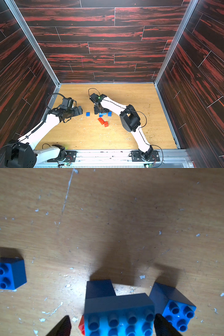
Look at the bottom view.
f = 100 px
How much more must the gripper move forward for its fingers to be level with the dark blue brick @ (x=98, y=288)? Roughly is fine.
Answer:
about 3 centimetres
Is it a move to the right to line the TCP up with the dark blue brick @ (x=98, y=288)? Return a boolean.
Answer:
false
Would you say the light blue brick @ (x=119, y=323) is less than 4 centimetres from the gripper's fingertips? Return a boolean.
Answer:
true
